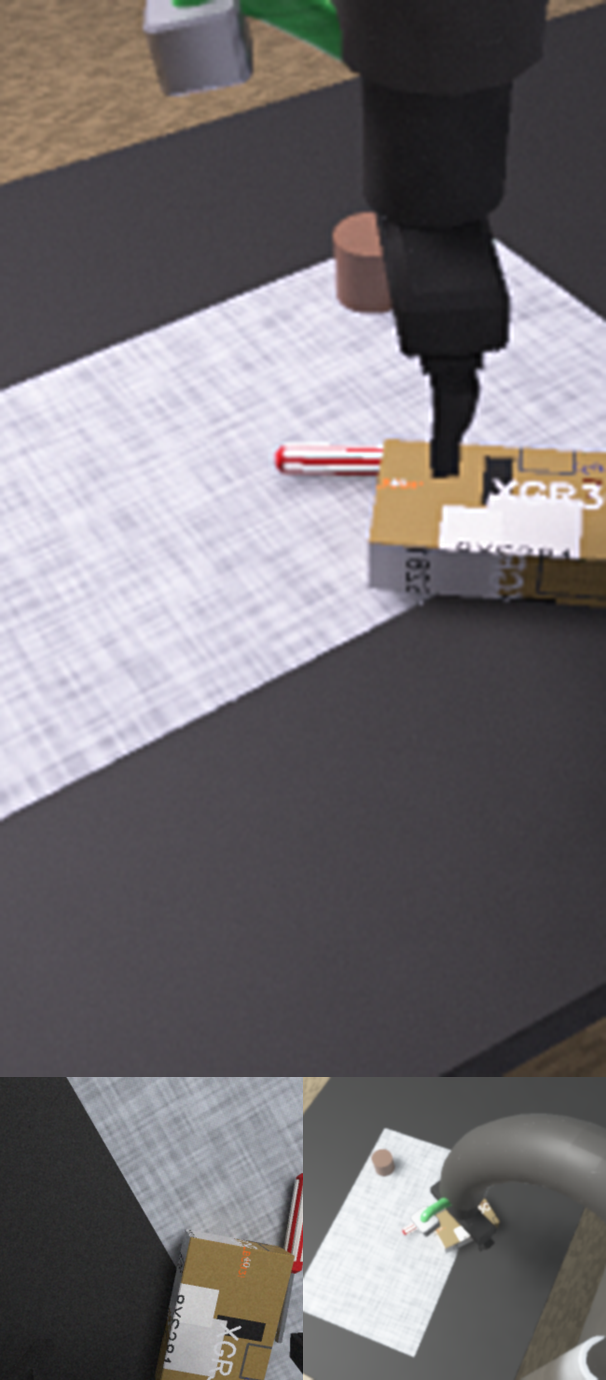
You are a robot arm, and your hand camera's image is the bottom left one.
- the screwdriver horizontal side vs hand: right
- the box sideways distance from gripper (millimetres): right by 43
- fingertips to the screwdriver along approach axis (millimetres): 125
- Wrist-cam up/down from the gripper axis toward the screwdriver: up
